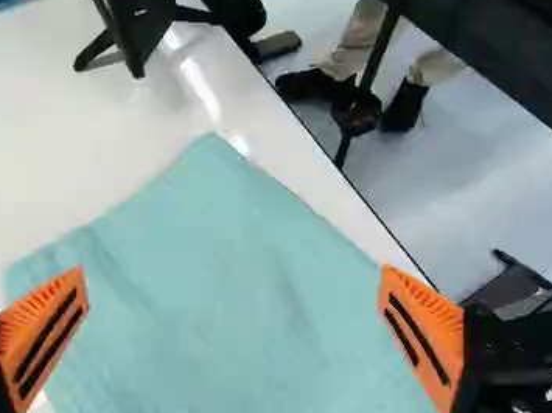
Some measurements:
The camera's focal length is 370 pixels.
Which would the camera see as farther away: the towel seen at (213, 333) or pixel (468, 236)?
pixel (468, 236)
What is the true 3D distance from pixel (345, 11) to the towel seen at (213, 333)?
1.696 m
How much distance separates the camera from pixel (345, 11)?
1.618 m
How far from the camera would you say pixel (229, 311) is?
0.241 m
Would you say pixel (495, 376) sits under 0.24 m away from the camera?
yes
